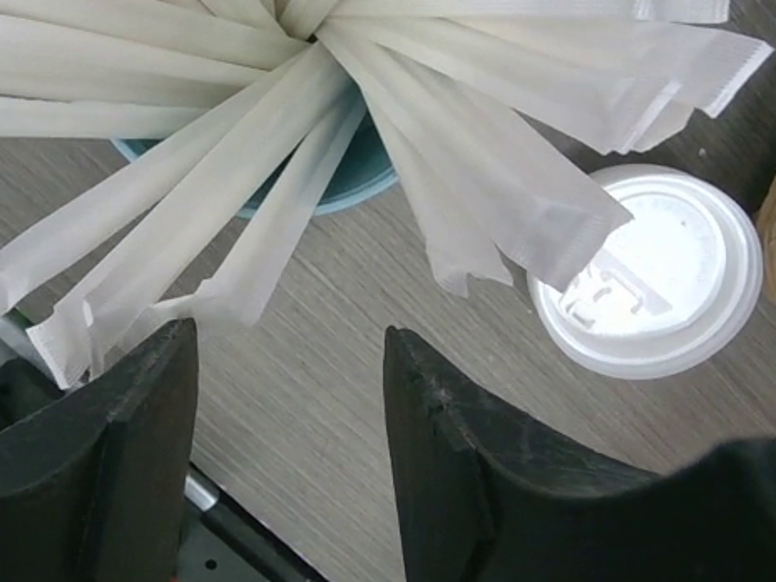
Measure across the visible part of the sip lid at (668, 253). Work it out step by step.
True size ≈ 9.2 cm
Edge pixels: (597, 372), (709, 185)
Size in the image = √((709 − 597)² + (372 − 185)²) = 218 px
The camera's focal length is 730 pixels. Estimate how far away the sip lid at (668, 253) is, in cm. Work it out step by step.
Depth = focal length × true size ÷ size in the image = 730 × 9.2 ÷ 218 = 30.8 cm
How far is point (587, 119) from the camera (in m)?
0.128
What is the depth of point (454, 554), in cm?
7.9
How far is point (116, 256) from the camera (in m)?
0.140
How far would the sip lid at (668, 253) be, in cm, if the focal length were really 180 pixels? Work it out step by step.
Depth = focal length × true size ÷ size in the image = 180 × 9.2 ÷ 218 = 7.6 cm
